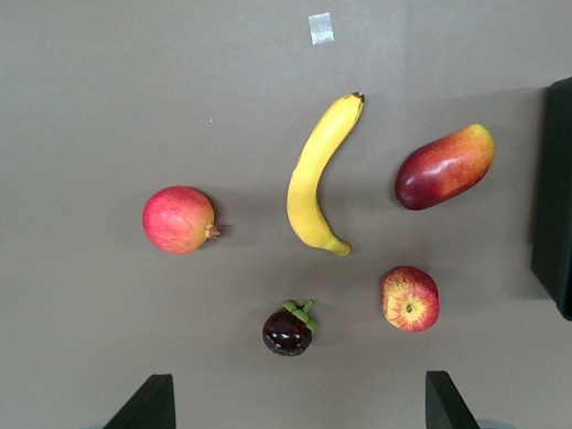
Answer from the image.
If the apple and the banana were swept rightward together in the camera's view, which of the apple or the banana would be at the back, liable to be bumped from behind? Answer in JSON. Answer: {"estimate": "the banana"}
Working rightmost-first in the camera view, which should be grasped before the other, the red fruit at pixel (177, 220) or the banana? Answer in JSON. Answer: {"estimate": "the banana"}
Which direction of camera yaw, left or right, would take the red fruit at pixel (177, 220) farther from the middle of the image? Answer in JSON. Answer: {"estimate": "right"}
If you covered the left half of this photo with your hand, would most of the box at pixel (558, 183) still be visible? Answer in JSON. Answer: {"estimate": "yes"}
Which side edge of the frame is the apple farthest from: right or left? Answer in JSON. Answer: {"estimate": "left"}
A person stands in front of the camera, facing it. Which of their hands, left or right, is nearer to the mango? Answer in JSON. Answer: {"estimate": "left"}
